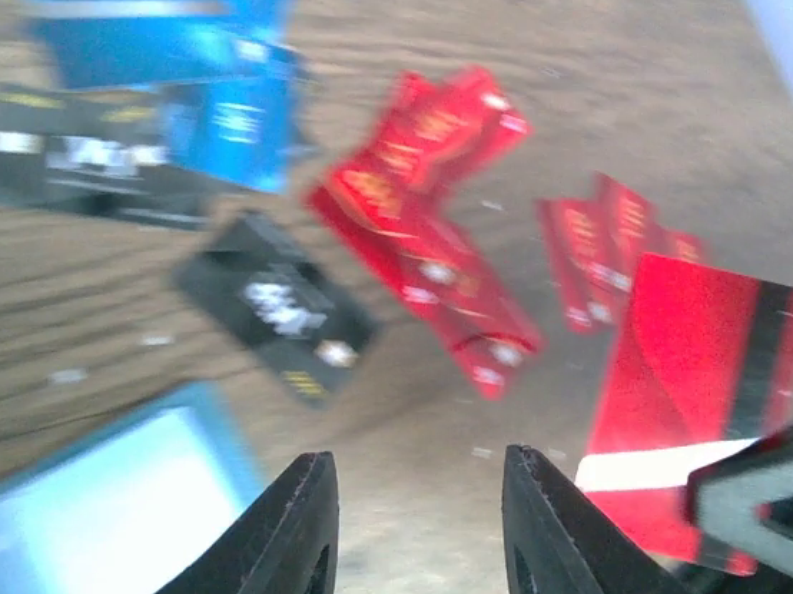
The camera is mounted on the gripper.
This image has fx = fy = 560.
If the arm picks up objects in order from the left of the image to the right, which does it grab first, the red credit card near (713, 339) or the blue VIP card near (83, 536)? the blue VIP card
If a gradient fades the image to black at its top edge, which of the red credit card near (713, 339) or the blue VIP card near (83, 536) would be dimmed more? the red credit card
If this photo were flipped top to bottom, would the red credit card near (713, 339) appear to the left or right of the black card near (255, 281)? right
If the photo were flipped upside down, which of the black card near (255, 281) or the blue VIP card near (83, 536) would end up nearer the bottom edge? the black card
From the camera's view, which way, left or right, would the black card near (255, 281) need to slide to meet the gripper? right
